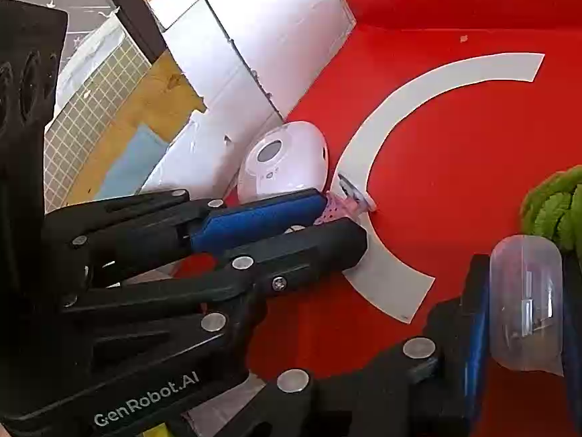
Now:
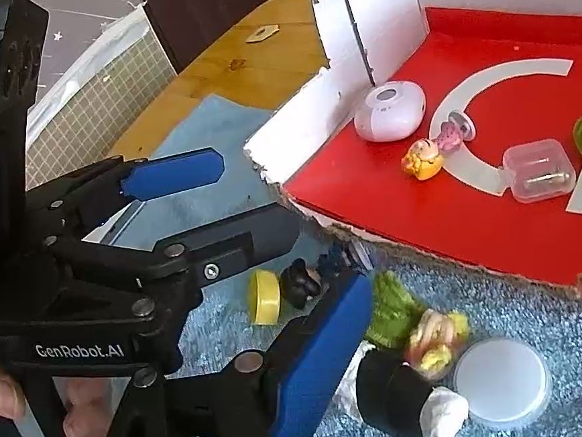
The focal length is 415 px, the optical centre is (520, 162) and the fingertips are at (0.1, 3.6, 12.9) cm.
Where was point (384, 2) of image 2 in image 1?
out of view
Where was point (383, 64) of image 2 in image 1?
[289, 82]
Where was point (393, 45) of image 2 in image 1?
[301, 54]
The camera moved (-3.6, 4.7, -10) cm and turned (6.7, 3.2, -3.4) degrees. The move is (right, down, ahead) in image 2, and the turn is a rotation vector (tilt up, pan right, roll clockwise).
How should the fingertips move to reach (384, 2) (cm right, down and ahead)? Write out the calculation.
In image 1: out of view, so can't triangulate
Estimated depth ≈ 29.3 cm
Right of the camera ≈ -10.6 cm
Down from the camera ≈ -12.5 cm
From the fingertips = (right, down, depth) - fingertips = (-10.6, -12.5, 29.3) - (0.1, 3.6, 12.9) = (-10.7, -16.1, 16.4) cm
Is that point where the fingertips would close? no
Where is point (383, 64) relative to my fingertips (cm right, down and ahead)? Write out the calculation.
In image 1: (289, 82)
Lens distortion: too large to triangulate
Estimated depth ≈ 30.7 cm
Right of the camera ≈ -10.7 cm
Down from the camera ≈ -7.8 cm
From the fingertips = (right, down, depth) - fingertips = (-10.7, -7.8, 30.7) - (0.1, 3.6, 12.9) = (-10.8, -11.4, 17.8) cm
Is that point where the fingertips would close? no
